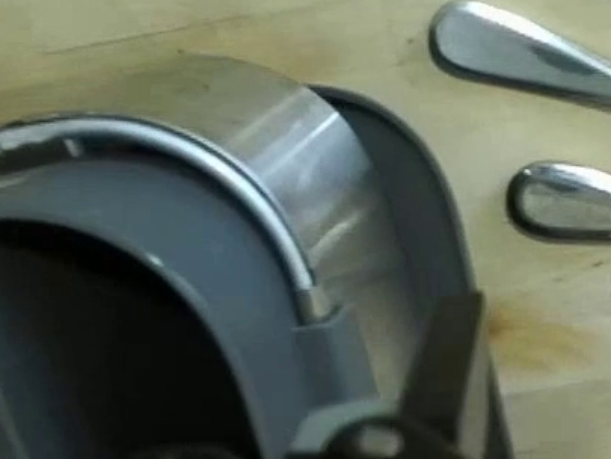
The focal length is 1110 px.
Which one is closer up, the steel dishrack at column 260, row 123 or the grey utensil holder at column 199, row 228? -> grey utensil holder
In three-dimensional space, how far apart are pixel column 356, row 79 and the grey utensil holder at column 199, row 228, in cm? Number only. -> 13.9
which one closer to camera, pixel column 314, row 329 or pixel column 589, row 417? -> pixel column 314, row 329
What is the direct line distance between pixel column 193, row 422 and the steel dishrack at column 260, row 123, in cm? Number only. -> 7.6
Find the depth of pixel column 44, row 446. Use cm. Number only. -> 23.8
